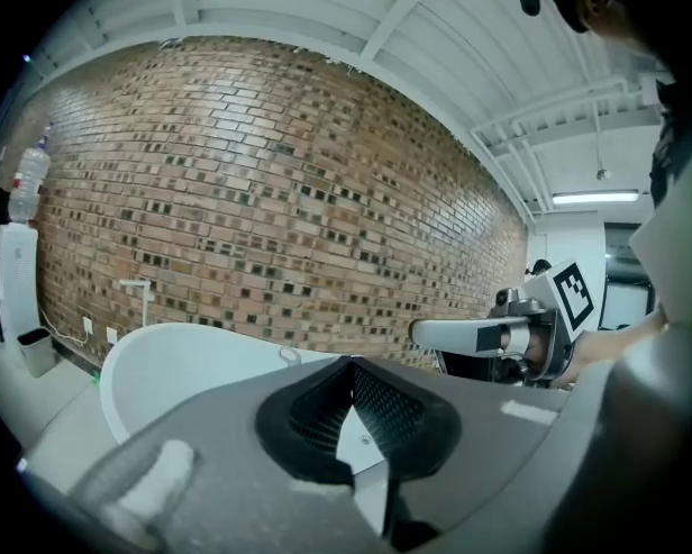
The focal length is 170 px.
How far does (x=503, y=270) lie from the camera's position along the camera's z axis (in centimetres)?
165.1

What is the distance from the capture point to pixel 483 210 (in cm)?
135.0

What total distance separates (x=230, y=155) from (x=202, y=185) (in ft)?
0.64

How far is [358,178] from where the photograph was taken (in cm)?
85.6

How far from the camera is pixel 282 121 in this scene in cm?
66.3

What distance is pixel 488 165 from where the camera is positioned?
131.8cm

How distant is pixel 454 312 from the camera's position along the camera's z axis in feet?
4.28

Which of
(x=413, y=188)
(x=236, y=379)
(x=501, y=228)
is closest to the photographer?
(x=236, y=379)

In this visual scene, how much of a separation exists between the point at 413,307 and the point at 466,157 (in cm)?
151.0

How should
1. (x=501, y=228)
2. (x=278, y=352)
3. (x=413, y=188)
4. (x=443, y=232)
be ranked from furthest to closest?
1. (x=501, y=228)
2. (x=443, y=232)
3. (x=413, y=188)
4. (x=278, y=352)

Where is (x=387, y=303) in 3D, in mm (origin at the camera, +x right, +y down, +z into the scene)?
(252, 167, 1020)

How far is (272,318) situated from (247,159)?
78.3 centimetres

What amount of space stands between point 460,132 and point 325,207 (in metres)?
1.57

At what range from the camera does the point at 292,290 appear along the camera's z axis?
80.6 cm

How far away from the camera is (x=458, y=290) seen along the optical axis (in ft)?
4.23

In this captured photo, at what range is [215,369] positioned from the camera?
22.48 inches

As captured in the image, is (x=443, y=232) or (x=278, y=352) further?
(x=443, y=232)

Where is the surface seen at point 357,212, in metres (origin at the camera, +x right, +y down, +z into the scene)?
(0.063, -0.346, 0.878)

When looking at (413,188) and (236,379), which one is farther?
(413,188)

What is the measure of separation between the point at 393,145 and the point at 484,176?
1.27m

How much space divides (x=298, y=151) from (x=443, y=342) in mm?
966

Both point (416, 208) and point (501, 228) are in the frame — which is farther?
point (501, 228)

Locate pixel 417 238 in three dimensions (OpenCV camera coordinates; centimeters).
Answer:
(46.9, -25.1, 104.9)
